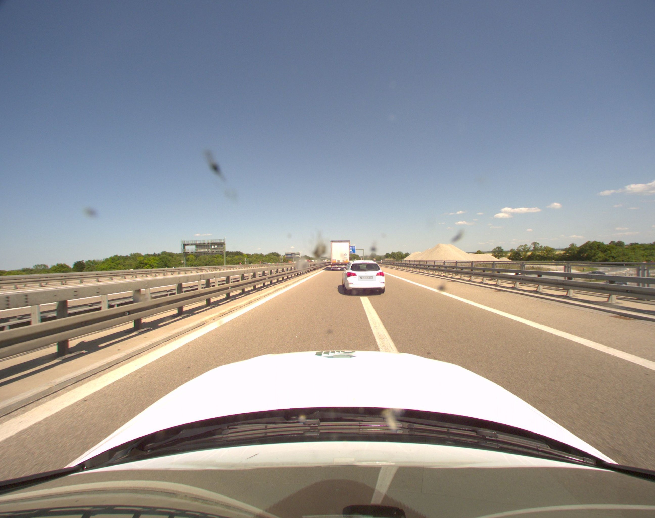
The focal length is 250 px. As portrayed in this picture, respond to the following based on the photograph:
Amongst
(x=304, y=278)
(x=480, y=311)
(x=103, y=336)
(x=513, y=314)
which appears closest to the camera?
(x=103, y=336)

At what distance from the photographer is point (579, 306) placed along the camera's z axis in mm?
7318

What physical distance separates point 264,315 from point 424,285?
9.88 m

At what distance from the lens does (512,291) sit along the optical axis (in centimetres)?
1044

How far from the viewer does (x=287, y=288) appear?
515 inches

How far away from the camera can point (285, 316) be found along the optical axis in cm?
675

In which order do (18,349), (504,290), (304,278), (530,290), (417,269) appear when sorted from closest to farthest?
1. (18,349)
2. (530,290)
3. (504,290)
4. (304,278)
5. (417,269)

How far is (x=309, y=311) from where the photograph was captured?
23.8 ft

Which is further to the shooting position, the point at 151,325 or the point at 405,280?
the point at 405,280

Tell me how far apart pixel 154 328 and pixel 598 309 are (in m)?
11.4

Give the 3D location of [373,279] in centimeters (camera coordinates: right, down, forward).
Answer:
(162, 85, 947)

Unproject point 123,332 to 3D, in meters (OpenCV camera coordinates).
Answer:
(-4.26, 1.50, 5.01)

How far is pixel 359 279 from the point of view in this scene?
946 cm

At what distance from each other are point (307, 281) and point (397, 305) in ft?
31.7

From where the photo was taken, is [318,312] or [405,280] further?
[405,280]

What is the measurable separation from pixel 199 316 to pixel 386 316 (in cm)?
494

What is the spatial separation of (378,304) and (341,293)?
9.11 feet

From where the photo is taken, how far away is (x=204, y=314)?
6.64 meters

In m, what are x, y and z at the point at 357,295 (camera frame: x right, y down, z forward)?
(1.04, 1.55, 10.02)

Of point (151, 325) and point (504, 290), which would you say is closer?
point (151, 325)

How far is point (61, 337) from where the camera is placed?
132 inches

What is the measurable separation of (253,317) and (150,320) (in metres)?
2.40

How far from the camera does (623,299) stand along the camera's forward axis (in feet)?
24.0
